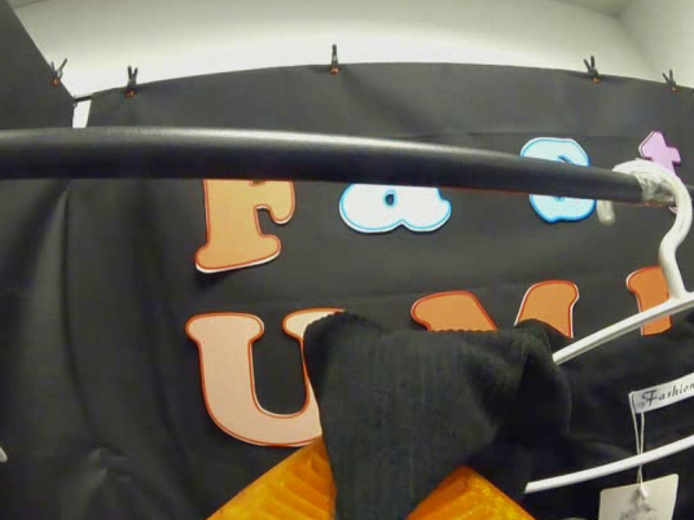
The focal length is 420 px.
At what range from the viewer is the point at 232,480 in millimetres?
692

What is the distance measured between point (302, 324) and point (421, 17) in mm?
1659

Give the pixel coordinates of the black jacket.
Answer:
(434,396)

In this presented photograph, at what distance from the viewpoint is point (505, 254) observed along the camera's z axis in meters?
0.78

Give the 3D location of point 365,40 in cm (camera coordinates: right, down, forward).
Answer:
(7.0, -104.1, 151.1)

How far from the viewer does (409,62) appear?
3.294 feet

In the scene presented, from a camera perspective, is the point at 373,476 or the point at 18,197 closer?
the point at 373,476

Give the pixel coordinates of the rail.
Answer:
(267, 150)

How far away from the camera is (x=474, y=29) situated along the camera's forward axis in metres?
1.56

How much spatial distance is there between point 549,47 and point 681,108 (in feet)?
3.27

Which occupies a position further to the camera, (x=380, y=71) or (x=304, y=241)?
(x=380, y=71)

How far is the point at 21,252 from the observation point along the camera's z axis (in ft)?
2.11

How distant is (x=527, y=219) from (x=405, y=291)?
32.0 cm

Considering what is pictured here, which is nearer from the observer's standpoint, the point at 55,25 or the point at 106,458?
the point at 106,458

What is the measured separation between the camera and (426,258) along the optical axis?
0.79 meters

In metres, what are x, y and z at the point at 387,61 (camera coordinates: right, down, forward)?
(0.107, -0.613, 1.006)

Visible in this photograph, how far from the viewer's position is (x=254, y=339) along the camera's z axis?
0.75 metres

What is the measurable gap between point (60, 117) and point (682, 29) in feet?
9.22

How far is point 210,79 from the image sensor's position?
3.141 ft
